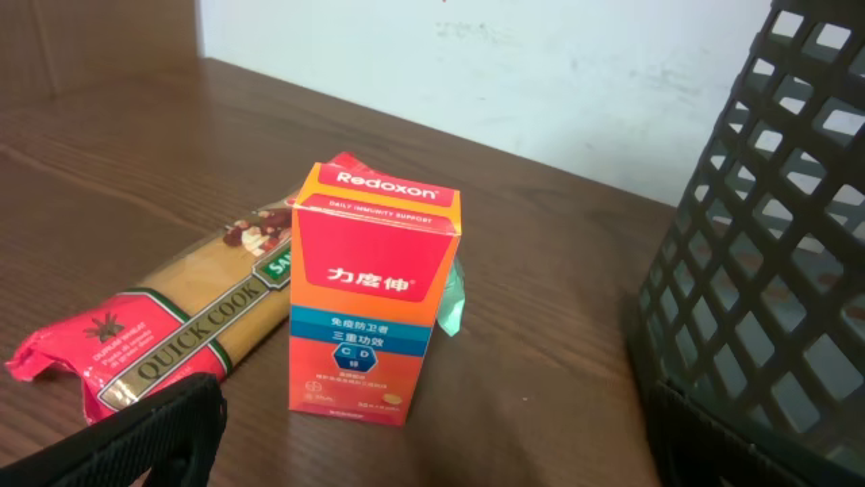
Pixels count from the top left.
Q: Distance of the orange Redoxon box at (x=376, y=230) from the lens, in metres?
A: around 0.177 m
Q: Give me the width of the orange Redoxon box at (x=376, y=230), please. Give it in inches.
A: around 2.6 in
